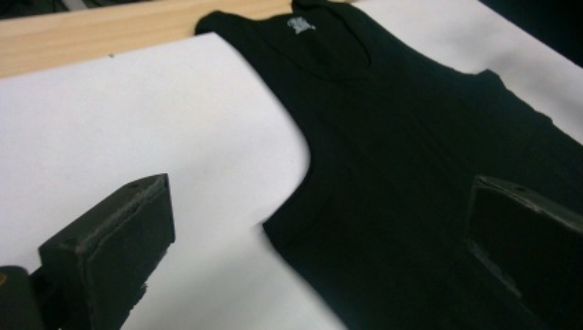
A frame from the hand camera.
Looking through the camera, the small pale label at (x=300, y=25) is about 13 inches away.
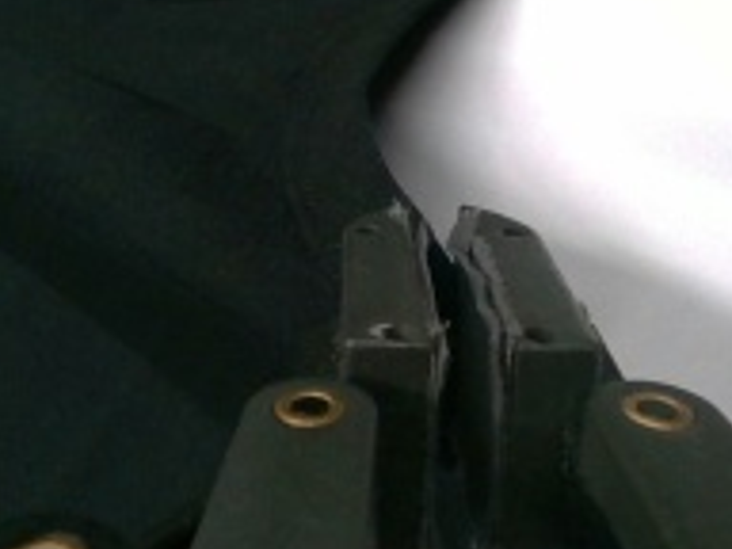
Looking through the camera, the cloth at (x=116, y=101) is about 9 inches away.
